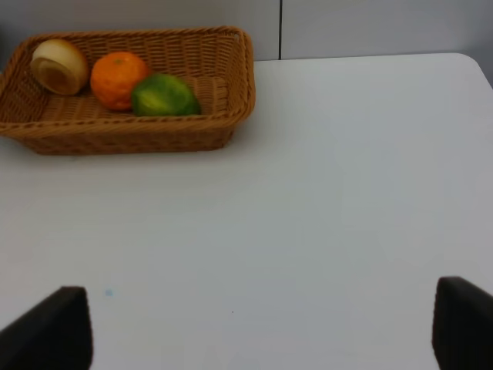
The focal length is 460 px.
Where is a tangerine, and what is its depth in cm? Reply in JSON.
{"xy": [119, 71], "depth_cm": 55.1}
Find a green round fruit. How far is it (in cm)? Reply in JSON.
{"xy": [163, 94], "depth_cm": 50.6}
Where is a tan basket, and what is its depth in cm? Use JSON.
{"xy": [212, 58], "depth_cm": 62.1}
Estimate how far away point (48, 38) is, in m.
0.59
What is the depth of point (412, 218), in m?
0.47
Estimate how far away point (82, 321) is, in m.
0.11
